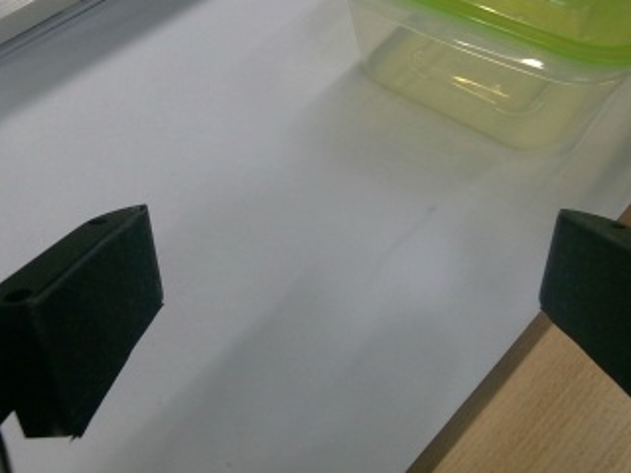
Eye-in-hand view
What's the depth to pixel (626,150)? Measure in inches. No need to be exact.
6 inches

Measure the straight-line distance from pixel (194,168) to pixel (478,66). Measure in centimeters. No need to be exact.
12 centimeters

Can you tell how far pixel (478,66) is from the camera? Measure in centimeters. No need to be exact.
18 centimeters

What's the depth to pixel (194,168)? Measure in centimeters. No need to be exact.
16 centimeters

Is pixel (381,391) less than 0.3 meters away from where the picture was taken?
yes

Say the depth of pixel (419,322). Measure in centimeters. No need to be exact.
13 centimeters

